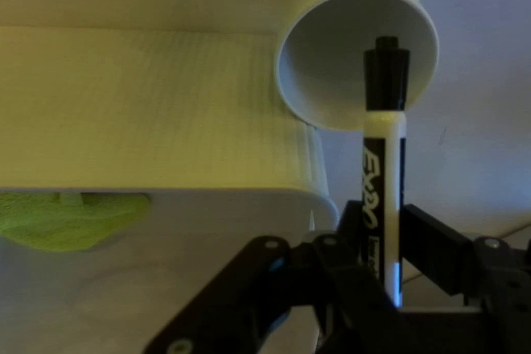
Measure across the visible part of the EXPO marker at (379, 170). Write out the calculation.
True size ≈ 1.6 cm
Edges: (363, 170), (404, 172)
Apparent size = √((404 − 363)² + (172 − 170)²) = 41 px
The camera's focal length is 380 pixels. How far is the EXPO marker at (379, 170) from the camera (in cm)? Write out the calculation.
Distance from the camera = focal length × true size / apparent size = 380 × 1.6 / 41 = 14.8 cm
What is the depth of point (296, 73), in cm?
22.9
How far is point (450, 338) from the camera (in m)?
0.087
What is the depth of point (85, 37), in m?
0.263
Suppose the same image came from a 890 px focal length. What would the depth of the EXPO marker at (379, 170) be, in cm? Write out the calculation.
Distance from the camera = focal length × true size / apparent size = 890 × 1.6 / 41 = 34.7 cm
